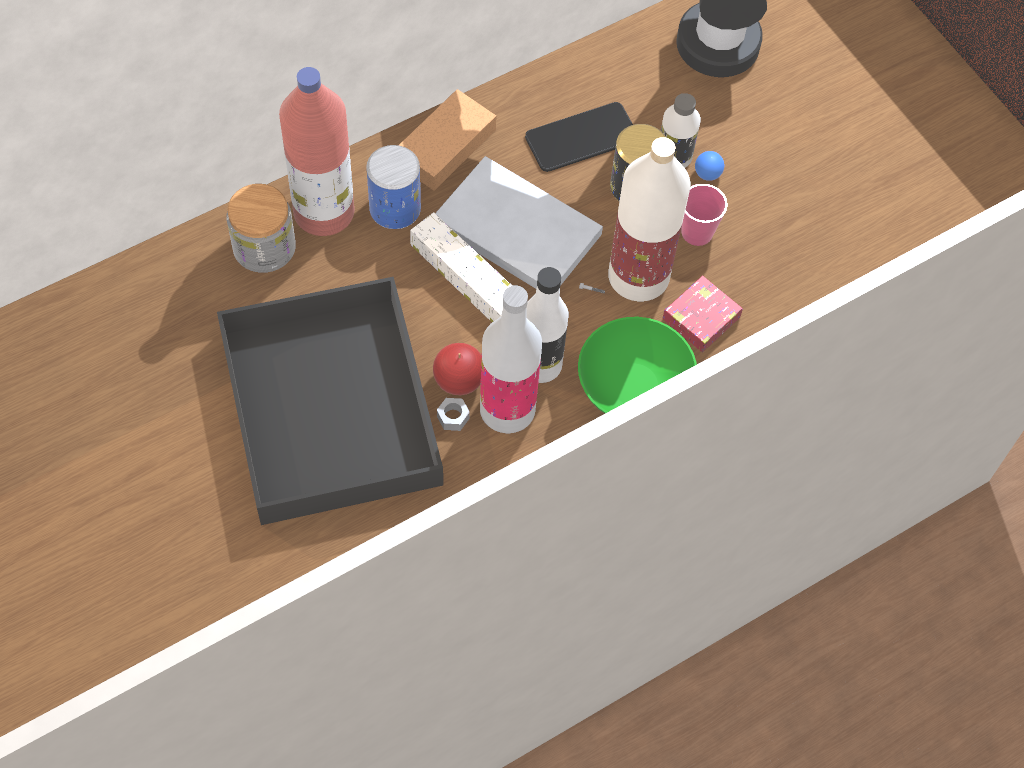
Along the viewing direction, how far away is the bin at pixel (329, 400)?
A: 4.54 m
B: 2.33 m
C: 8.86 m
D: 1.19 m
B: 2.33 m
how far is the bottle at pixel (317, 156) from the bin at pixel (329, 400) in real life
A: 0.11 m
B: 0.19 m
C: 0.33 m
C: 0.33 m
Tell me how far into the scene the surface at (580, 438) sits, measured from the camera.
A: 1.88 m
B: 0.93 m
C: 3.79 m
A: 1.88 m
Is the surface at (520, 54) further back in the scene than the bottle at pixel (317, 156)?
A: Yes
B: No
A: Yes
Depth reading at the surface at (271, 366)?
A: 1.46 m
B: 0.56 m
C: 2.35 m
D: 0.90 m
C: 2.35 m
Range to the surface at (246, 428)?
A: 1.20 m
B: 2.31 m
B: 2.31 m
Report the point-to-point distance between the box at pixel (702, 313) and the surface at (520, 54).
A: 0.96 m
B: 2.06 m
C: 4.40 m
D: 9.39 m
A: 0.96 m
